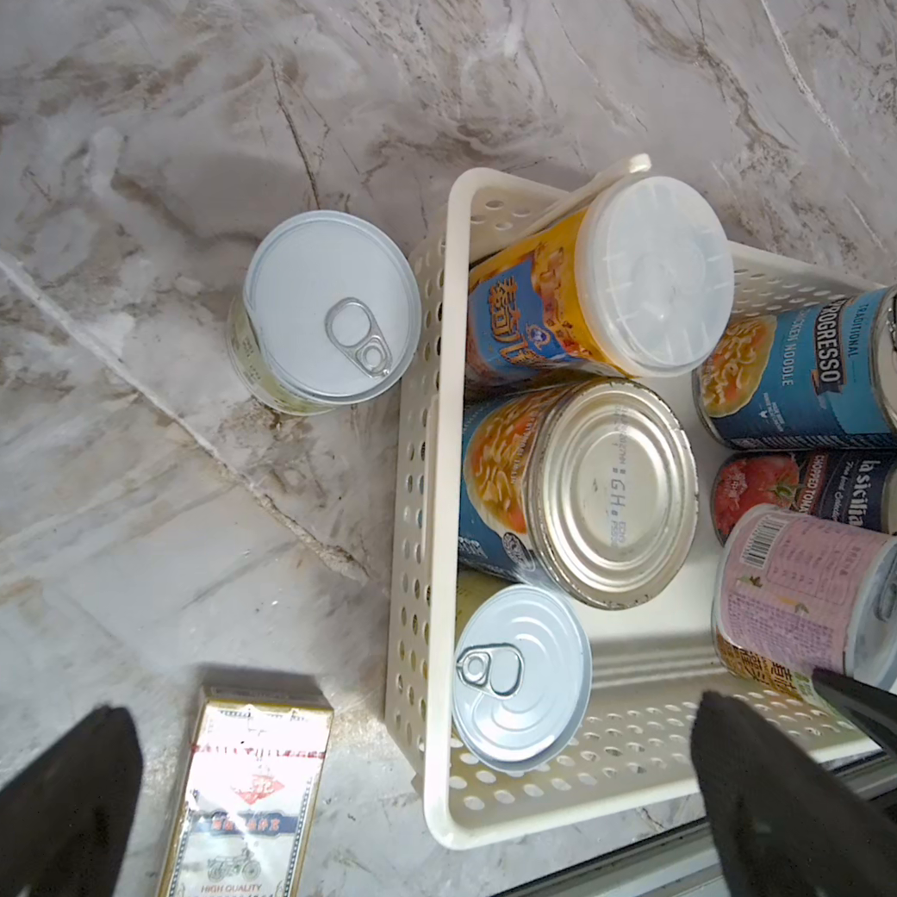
Question: Camera view: the blue soup tin @ (825,367) left or right of the gripper?
Answer: right

Question: Does the end effector need a leftward or rightward shift to align with the tomato tin @ (852,488)?
Answer: right

Question: find the forward offset of the blue soup tin @ (825,367) from the fingertips along the gripper's pointing direction
Answer: 230 millimeters

Question: how far is the tomato tin @ (852,488) in front of gripper along the direction its pointing
Answer: 203 millimeters

